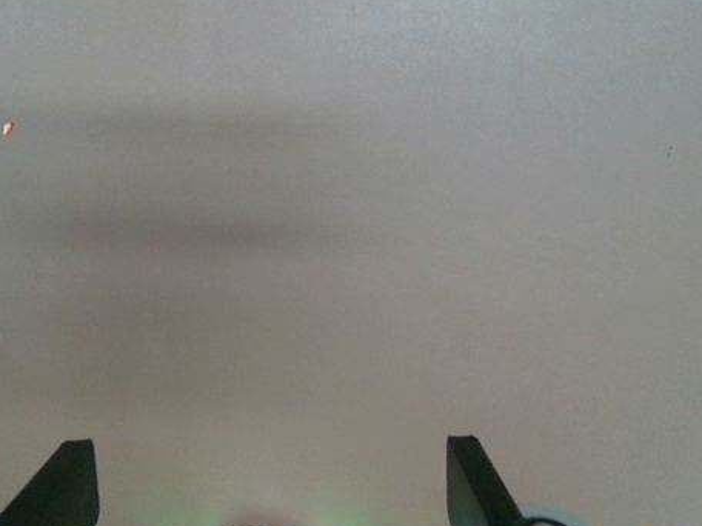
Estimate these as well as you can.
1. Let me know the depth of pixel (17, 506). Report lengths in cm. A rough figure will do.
11 cm.
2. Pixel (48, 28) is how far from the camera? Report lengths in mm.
530 mm.
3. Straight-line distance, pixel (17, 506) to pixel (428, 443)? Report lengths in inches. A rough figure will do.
25 in.
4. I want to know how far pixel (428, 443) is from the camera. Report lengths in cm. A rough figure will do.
70 cm.
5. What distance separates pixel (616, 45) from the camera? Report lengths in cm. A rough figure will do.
55 cm.
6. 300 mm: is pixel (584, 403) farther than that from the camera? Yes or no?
Yes.
